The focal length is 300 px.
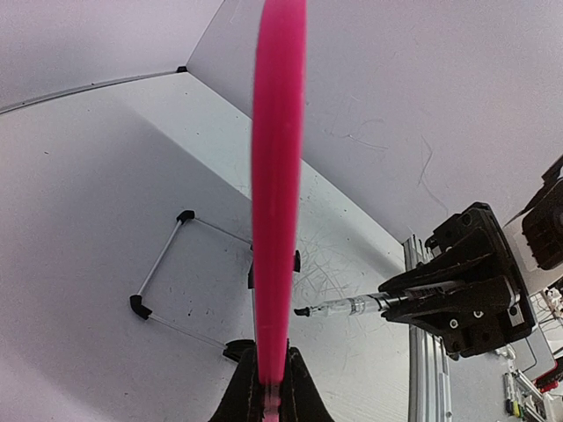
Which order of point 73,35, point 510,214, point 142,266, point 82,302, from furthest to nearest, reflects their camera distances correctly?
point 510,214, point 73,35, point 142,266, point 82,302

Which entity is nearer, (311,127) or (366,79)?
(366,79)

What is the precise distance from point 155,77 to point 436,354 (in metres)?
0.786

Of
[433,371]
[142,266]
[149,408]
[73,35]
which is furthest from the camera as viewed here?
[433,371]

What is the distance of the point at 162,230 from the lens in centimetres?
33.4

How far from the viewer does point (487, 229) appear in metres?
0.161

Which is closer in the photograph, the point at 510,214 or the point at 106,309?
the point at 106,309

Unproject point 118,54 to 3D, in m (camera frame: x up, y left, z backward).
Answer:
(0.287, 0.295, -0.466)

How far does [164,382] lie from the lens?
8.54 inches

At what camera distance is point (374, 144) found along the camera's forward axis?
645 mm

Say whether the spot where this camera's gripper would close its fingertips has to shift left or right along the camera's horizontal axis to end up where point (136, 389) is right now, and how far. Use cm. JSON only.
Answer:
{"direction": "left", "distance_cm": 11.5}

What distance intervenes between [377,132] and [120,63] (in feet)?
1.850

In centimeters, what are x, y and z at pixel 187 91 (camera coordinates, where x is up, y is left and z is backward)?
(25.0, 19.0, -61.0)

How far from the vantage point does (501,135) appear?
52.9cm

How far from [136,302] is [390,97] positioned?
1.992ft

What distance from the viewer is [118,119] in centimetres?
41.7

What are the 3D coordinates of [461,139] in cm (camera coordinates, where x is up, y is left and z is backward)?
(14.8, -41.9, -57.0)

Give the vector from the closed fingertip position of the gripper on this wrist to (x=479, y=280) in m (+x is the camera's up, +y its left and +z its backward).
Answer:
(0.006, -0.126, -0.057)

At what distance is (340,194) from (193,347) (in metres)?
0.515

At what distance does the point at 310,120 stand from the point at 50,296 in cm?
61.2

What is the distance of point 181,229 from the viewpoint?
1.155 feet

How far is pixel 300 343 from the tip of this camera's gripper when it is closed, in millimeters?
264

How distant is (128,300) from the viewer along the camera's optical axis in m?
0.252

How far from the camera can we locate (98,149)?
0.352m

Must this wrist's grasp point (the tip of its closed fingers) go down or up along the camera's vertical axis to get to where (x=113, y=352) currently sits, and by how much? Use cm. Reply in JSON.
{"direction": "down", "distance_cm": 7.4}

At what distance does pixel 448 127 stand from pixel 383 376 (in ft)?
1.703

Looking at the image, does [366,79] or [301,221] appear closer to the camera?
[301,221]
